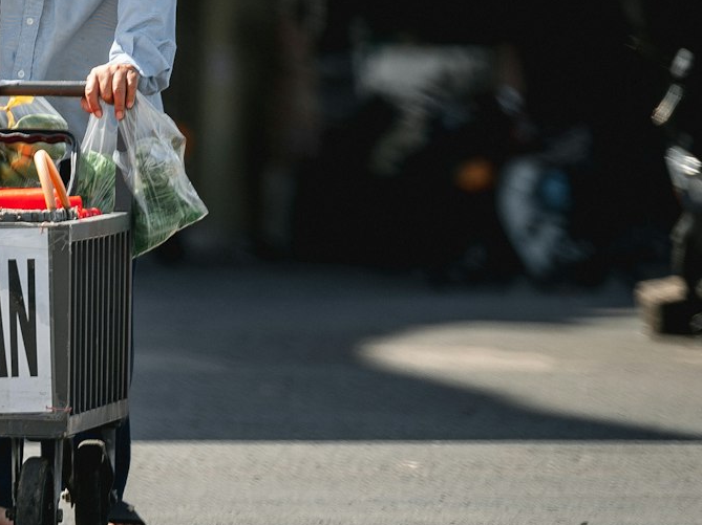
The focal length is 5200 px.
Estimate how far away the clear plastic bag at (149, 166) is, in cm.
1135.2
